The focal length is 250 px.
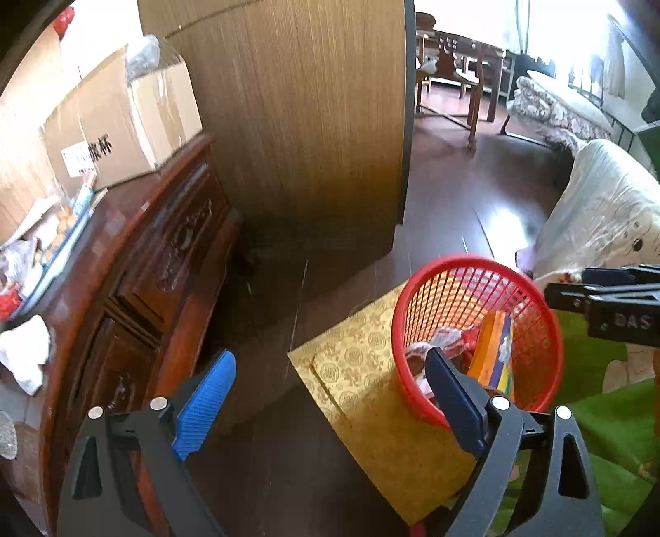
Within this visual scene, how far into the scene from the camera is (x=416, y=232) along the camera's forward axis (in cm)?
79.7

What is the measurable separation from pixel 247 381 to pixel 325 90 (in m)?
0.665

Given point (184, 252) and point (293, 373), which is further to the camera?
point (293, 373)

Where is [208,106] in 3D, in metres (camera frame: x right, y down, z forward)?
(-0.269, -0.384, 0.412)

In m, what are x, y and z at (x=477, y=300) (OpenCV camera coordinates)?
(0.205, 0.026, 0.313)

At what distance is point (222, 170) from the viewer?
1.809ft

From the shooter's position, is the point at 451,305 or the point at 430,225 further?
the point at 430,225

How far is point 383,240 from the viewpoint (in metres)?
0.716

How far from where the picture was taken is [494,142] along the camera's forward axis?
1.265 m

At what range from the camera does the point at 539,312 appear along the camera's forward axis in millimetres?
233

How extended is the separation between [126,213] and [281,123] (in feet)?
1.178

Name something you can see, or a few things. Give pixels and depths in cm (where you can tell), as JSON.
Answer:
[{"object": "basket", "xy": [549, 314]}, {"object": "dark carved wooden cabinet", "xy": [136, 281], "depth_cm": 28.2}, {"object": "wood-panel partition", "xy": [309, 124], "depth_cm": 46.0}, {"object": "carton", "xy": [493, 351], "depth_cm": 24.8}, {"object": "gold patterned box", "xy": [371, 405], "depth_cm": 35.2}]

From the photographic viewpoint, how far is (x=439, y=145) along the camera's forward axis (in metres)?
1.191

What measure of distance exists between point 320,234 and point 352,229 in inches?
3.60

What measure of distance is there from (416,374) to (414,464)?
0.152 meters

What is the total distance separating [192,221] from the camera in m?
0.410

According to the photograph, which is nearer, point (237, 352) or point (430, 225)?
point (237, 352)

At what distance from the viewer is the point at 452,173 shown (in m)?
1.011
